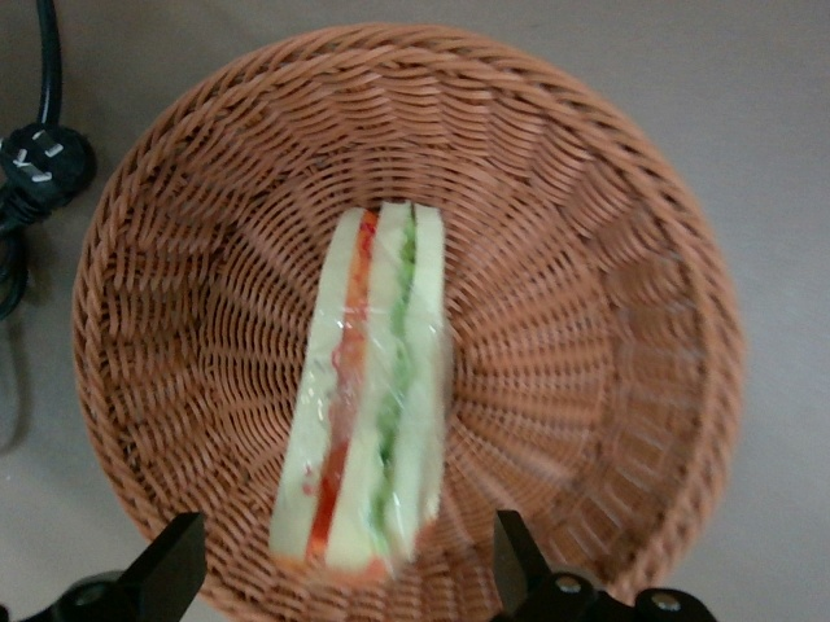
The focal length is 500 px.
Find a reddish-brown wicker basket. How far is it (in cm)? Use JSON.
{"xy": [597, 259], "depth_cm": 22.9}
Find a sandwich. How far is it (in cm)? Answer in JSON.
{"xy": [368, 403], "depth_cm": 18.9}
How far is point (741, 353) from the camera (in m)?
0.197
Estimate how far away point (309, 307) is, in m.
0.260
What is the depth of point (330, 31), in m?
0.194
